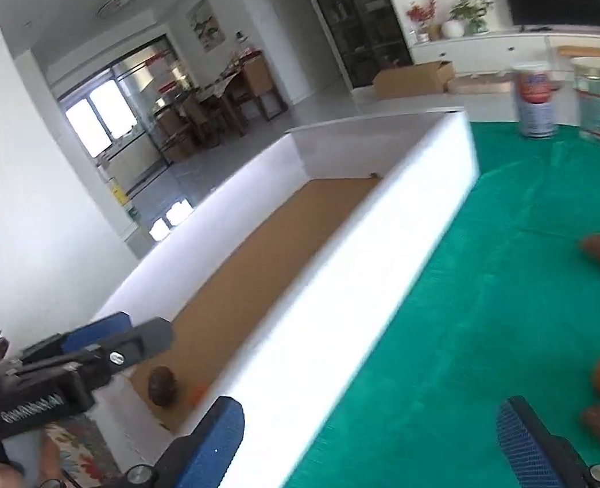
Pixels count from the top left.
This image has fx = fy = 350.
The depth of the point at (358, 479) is 191 millimeters.
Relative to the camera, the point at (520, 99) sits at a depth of 424 millimeters.
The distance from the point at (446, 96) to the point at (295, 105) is 2265 millimeters.
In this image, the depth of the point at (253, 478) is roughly 190 millimeters.
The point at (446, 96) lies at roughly 2369 millimeters from the camera.
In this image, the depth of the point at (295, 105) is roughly 4230 millimeters.
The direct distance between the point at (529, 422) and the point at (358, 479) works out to 160 millimeters.
